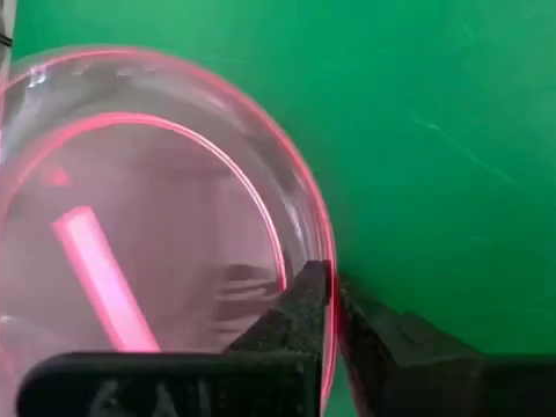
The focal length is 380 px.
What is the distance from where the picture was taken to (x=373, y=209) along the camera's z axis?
0.335 ft

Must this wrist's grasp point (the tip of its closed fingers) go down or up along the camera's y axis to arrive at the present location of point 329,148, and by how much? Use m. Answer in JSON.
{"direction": "up", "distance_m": 0.037}

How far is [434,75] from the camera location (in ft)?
0.312

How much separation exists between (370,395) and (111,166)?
4.72 inches

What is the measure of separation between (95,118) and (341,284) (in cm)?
11.5

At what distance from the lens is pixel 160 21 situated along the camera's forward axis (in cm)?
14.8

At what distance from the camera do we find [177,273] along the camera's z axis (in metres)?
0.131

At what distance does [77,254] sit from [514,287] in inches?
5.76

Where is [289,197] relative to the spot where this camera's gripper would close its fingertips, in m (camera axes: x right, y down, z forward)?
(-0.010, -0.022, 0.008)

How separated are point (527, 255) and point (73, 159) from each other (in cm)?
15.5

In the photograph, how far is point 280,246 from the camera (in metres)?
0.118

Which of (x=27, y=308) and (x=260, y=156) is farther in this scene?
(x=27, y=308)

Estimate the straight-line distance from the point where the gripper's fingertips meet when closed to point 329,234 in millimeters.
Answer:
12

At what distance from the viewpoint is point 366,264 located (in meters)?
0.104

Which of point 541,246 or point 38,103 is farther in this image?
point 38,103

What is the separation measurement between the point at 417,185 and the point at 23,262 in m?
0.154

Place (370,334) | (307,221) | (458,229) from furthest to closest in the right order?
(307,221), (458,229), (370,334)

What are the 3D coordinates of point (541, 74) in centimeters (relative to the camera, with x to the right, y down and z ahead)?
(6.0, -3.1, 8.3)

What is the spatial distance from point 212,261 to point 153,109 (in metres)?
0.060

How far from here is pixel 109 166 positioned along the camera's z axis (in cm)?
14.3

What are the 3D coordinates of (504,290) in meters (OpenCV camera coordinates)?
(0.053, 0.019, 0.086)

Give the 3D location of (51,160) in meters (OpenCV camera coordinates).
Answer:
(-0.091, -0.019, 0.152)

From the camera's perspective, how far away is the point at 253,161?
12.3 centimetres

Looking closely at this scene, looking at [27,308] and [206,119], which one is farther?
[27,308]

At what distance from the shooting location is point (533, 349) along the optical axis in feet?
0.272

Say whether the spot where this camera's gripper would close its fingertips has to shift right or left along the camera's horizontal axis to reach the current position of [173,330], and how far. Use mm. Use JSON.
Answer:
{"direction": "left", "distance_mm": 49}

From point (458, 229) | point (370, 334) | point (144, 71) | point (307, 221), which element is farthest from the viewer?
point (144, 71)
